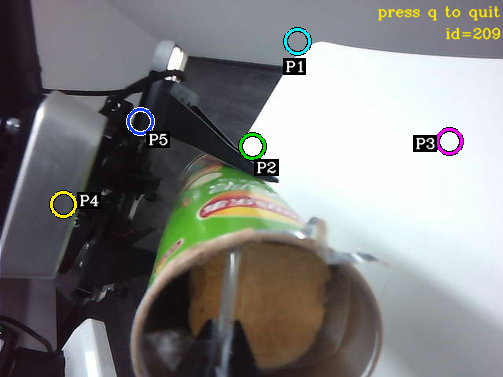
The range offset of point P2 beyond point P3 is 24.0 centimetres.
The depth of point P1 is 138.7 centimetres.
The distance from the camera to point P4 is 14.7 centimetres.
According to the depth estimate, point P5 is 21.6 centimetres from the camera.
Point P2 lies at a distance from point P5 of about 36.0 centimetres.
